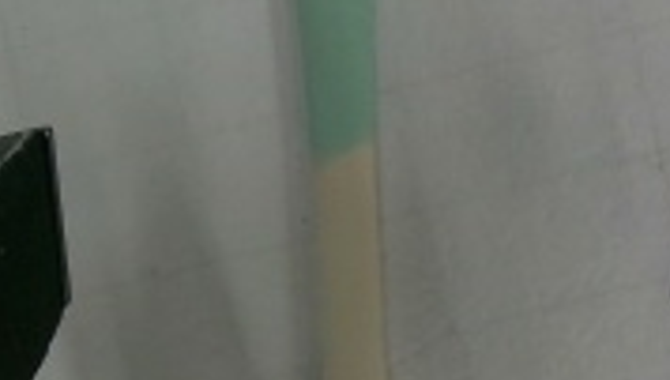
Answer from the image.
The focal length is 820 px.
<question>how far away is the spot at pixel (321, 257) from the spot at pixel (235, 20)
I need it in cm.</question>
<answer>around 3.9cm</answer>
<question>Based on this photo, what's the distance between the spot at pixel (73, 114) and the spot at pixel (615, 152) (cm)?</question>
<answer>around 8.4cm</answer>
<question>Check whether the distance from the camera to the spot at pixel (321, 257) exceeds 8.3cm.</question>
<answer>yes</answer>
